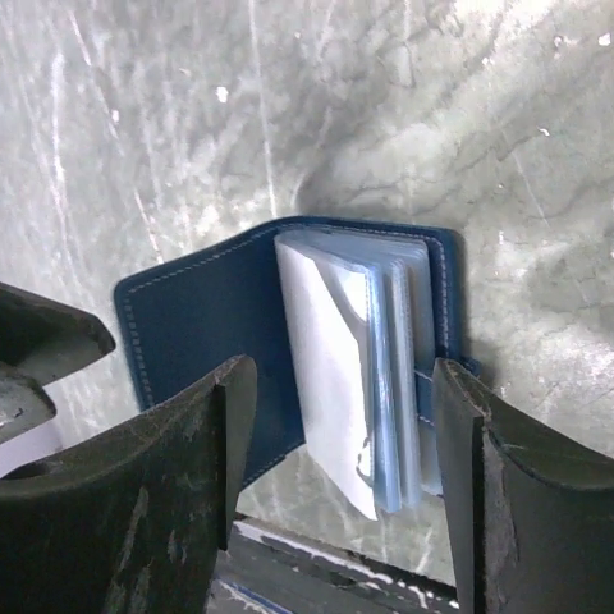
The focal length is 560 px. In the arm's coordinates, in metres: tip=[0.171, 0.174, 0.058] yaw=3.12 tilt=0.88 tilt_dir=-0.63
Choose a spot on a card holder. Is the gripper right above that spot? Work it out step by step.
Card holder: at (201, 307)
Going straight down, the gripper lands at: (450, 320)
Gap right in the image ~ -0.066 m
Gap up in the image ~ 0.001 m
Image right, in the arm's axes = (cos(yaw), sin(yaw)) = (cos(3.12), sin(3.12)) = (-1.000, 0.022)
Image up, in the arm's axes = (-sin(yaw), cos(yaw)) = (-0.022, -1.000)
Move = gap right * image right + gap up * image up = -0.066 * (-1.000, 0.022) + 0.001 * (-0.022, -1.000) = (0.066, -0.002) m
Target = tip + move = (0.171, 0.174) + (0.066, -0.002) = (0.237, 0.172) m
Length of the move = sqrt(0.066**2 + (-0.002)**2) = 0.066 m
Lined up (within 0.02 m)? 0.066 >= 0.02, so no
